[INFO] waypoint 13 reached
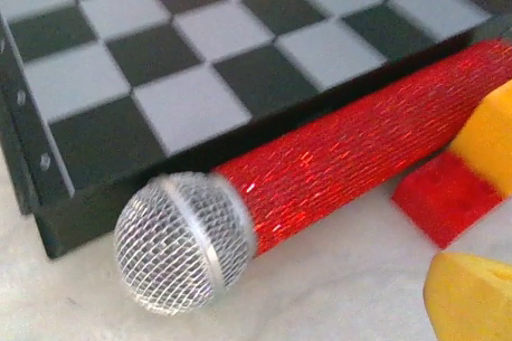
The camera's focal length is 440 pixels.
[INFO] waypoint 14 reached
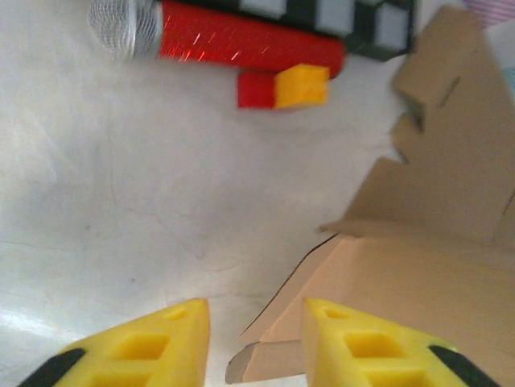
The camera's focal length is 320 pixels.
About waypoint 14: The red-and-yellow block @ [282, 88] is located 10 in from the end effector's fingertips.
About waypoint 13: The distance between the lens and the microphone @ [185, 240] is 6 in.
